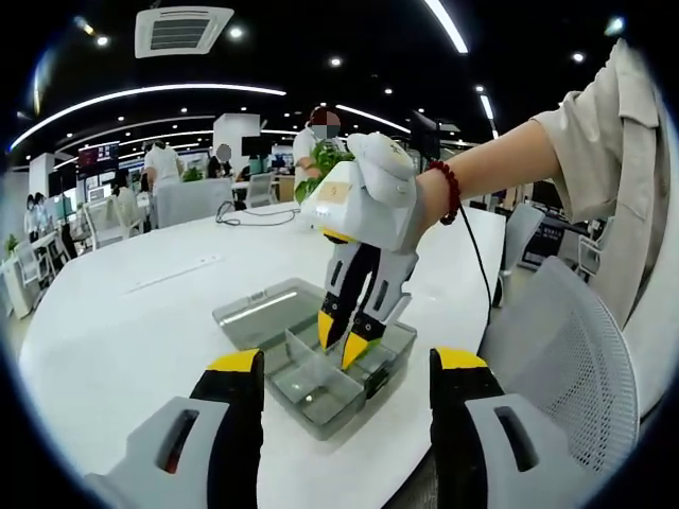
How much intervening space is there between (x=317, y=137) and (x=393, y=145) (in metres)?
1.575

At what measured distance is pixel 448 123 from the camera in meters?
4.704

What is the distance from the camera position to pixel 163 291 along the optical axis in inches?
13.80

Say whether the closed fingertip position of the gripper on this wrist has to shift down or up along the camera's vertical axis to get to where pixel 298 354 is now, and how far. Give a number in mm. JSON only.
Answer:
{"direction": "down", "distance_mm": 55}

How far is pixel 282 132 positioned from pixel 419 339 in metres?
6.452

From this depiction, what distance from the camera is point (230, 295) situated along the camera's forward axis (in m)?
0.372

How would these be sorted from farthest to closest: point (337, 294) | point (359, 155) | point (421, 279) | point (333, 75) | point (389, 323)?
point (333, 75) → point (421, 279) → point (337, 294) → point (389, 323) → point (359, 155)

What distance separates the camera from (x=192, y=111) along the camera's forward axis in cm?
356.0

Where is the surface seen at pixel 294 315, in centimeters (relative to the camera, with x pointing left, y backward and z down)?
(7.0, -29.4, 8.4)

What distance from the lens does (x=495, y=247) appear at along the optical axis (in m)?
0.695

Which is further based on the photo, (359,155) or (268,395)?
(268,395)

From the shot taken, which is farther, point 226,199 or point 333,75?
point 333,75

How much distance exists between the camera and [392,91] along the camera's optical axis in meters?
3.958

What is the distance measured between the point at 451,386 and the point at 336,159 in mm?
724

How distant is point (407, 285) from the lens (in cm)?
43.5

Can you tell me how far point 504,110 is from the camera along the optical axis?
337.2 cm

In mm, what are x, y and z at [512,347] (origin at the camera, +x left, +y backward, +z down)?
(-209, -203, 116)

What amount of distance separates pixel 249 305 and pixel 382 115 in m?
6.111

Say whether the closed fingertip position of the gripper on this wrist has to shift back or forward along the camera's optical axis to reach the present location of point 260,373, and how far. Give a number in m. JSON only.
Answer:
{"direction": "back", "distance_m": 0.024}

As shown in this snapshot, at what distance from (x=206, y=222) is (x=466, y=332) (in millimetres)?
1050

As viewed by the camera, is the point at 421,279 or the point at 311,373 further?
the point at 421,279

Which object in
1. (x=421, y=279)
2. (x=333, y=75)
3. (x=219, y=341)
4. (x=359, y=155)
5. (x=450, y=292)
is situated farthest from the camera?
(x=333, y=75)

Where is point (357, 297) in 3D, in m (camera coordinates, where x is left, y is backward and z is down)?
(-0.012, -0.222, 0.044)

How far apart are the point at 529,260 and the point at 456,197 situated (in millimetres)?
3410

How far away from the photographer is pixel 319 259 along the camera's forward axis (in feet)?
1.781

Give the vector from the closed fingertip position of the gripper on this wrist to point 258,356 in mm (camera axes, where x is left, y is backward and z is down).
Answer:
(46, 20, -8)

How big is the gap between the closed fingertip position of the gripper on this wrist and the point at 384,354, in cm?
10.8
